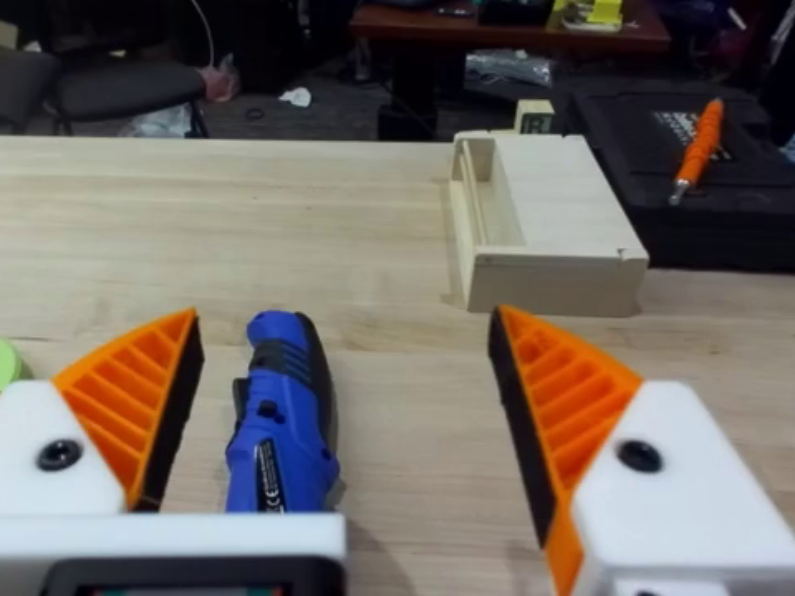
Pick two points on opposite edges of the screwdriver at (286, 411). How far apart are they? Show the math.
Physical size ≈ 5.3 cm
Opposite edges: (236, 411), (333, 411)
Apparent size = 333 - 236 = 97 px
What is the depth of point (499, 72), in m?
3.084
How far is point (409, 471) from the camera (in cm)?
33.0
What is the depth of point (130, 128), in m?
2.528
